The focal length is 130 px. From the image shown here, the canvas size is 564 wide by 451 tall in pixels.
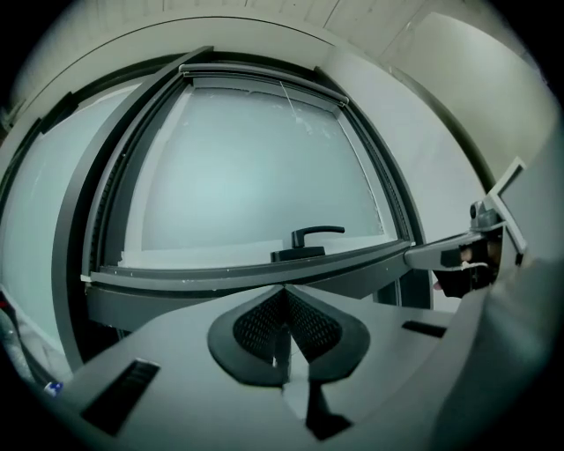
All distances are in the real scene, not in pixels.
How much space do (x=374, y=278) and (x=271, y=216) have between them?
287 millimetres

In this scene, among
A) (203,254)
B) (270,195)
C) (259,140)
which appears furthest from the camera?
(259,140)

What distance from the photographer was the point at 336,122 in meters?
0.570

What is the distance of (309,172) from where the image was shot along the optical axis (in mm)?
393

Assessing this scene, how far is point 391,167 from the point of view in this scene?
1.337ft

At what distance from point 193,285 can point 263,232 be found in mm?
175

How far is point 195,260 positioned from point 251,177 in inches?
9.19

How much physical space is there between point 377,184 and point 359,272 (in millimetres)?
380

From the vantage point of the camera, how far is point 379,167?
42.8 centimetres

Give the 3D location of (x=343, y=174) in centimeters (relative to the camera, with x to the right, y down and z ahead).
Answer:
(22.1, -17.9, 44.3)

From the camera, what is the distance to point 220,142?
1.079ft

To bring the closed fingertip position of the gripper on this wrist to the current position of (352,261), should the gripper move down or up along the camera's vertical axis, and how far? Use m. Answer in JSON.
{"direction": "down", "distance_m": 0.025}

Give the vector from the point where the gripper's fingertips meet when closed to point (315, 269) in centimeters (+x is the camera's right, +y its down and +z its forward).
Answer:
(5.1, 2.7, 11.4)

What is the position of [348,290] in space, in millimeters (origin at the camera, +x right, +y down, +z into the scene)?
(132, 133, 235)

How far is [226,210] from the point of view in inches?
11.18

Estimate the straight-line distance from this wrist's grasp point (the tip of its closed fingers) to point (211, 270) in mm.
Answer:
135

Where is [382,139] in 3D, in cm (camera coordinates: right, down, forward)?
(43.5, -37.0, 44.2)

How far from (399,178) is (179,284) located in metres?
0.679

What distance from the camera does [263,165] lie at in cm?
34.9

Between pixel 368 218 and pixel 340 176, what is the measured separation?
178 mm

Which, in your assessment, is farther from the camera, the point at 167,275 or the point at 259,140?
the point at 259,140

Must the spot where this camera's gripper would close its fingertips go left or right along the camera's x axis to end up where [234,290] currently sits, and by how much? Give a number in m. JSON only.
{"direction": "left", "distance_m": 0.078}

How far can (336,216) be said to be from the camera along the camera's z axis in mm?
375

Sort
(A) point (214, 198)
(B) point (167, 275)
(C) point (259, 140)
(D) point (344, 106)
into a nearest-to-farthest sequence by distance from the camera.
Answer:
(B) point (167, 275)
(A) point (214, 198)
(C) point (259, 140)
(D) point (344, 106)

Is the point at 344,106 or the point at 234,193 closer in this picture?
the point at 234,193

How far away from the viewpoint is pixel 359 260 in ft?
0.860

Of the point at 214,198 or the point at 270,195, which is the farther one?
the point at 270,195
